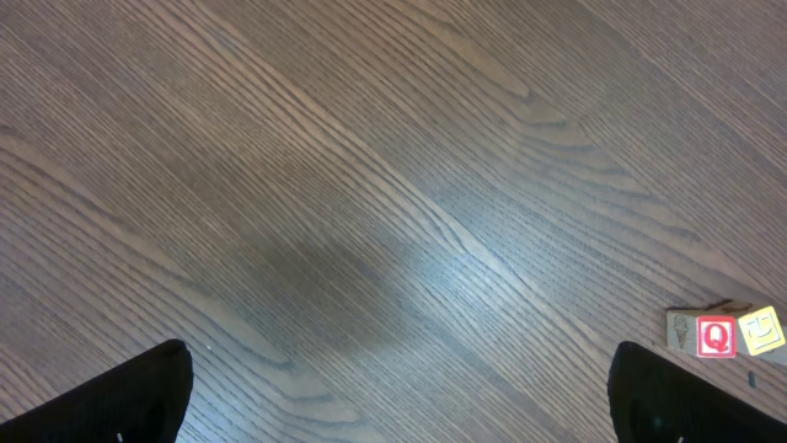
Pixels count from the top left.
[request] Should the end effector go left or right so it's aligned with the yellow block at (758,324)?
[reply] right
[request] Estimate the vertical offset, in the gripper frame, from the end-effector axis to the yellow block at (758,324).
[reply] 12.5 centimetres down
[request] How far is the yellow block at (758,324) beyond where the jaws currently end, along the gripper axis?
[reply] approx. 16.1 centimetres
